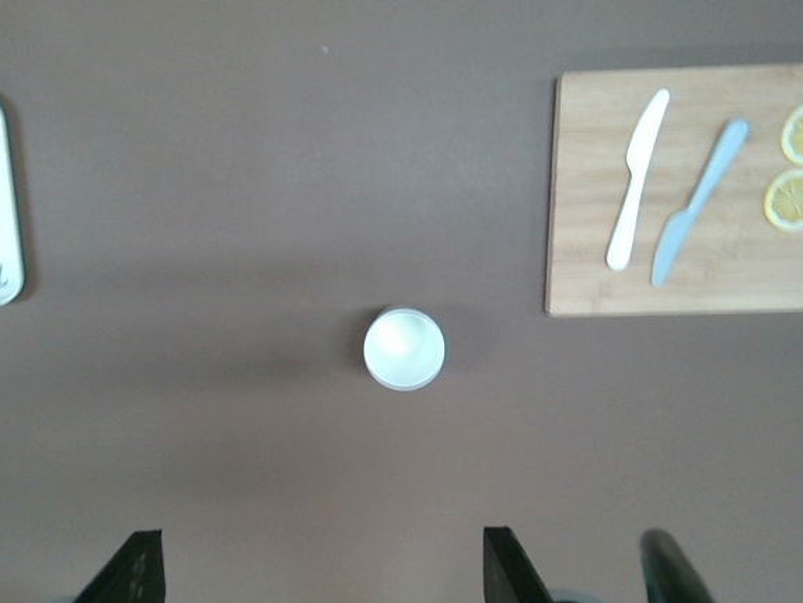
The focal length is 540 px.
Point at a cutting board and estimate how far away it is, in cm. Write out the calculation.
Position in the image: (737, 262)
Endpoints: (675, 69), (675, 313)
Span in pixels = 313 − 69 = 244 px
True span ≈ 24.5 cm
Depth = focal length × true span ÷ span in pixels = 540 × 24.5 ÷ 244 = 54.2 cm
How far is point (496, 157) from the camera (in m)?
0.55
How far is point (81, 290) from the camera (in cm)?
58.9
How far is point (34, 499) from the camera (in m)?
0.65
